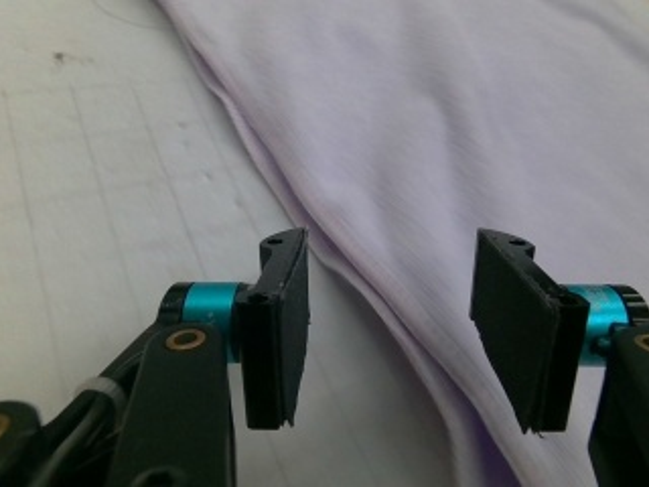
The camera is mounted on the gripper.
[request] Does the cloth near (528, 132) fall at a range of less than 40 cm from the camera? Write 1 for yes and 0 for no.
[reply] 1
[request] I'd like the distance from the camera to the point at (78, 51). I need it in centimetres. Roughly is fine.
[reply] 17
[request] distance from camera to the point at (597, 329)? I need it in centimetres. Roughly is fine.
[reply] 7
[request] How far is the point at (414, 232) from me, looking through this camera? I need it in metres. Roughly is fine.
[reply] 0.15
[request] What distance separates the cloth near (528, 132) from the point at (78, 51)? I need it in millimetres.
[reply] 203
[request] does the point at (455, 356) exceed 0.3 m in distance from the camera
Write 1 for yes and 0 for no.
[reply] 0
